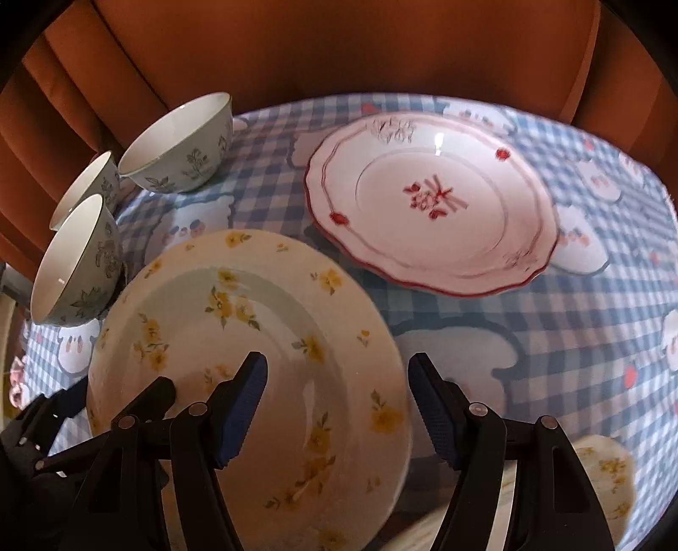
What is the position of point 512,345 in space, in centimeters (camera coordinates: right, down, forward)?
(10.4, 3.3, 12.7)

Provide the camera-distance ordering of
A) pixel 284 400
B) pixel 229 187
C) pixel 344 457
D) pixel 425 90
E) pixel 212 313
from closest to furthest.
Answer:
1. pixel 344 457
2. pixel 284 400
3. pixel 212 313
4. pixel 229 187
5. pixel 425 90

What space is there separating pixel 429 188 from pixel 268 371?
0.537ft

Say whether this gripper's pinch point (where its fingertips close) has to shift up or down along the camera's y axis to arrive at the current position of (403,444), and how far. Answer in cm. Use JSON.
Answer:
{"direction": "down", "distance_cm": 2.4}

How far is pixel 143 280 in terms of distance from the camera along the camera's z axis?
0.455ft

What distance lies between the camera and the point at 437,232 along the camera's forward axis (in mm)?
158

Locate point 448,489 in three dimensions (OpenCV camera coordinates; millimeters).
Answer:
(59, 106, 99)

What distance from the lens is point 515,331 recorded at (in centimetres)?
13.0

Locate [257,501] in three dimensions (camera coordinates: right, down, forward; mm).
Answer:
(-41, 108, 97)

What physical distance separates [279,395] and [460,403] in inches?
3.44

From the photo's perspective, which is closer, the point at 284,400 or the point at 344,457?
the point at 344,457

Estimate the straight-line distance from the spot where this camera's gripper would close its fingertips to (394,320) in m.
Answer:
0.040

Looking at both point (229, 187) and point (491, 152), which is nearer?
point (491, 152)

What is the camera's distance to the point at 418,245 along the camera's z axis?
15.5cm

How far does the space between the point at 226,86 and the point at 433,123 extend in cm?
26.4

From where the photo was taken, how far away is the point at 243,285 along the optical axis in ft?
0.443

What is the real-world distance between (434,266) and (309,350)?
8.2 centimetres

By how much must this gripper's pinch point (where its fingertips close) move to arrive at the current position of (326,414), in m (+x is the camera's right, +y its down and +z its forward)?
(-0.006, 0.019, -0.021)

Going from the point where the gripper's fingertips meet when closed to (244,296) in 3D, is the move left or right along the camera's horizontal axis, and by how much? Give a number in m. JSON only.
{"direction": "left", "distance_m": 0.052}

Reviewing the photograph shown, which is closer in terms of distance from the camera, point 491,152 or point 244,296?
point 244,296

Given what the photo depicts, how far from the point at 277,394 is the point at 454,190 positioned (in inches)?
7.14

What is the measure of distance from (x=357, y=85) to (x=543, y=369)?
349mm

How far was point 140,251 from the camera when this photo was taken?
19.7 centimetres

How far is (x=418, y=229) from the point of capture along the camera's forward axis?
0.526 feet

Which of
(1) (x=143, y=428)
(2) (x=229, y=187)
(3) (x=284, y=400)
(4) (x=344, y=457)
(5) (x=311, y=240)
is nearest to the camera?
(1) (x=143, y=428)

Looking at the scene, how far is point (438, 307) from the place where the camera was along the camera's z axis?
0.144 m

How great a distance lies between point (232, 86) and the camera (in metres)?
0.241
